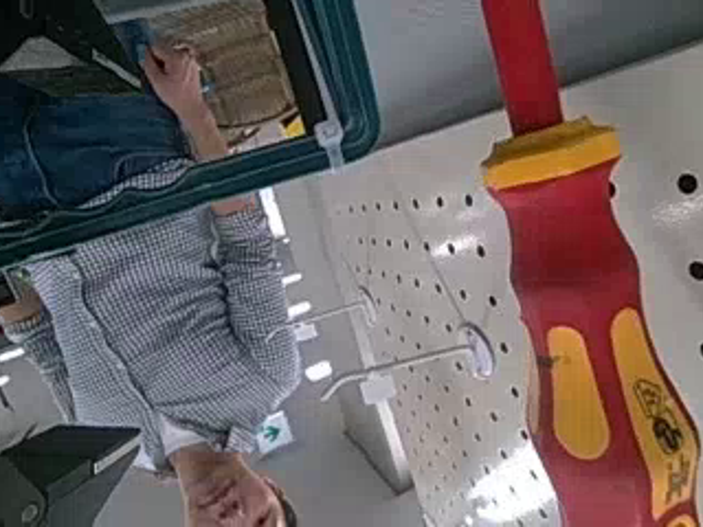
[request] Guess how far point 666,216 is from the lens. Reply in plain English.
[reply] I'd estimate 6.0 inches.
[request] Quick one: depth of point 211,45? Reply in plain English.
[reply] Somewhere near 72.0 inches.
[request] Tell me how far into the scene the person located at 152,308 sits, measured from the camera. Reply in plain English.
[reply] It's about 31.7 inches away.
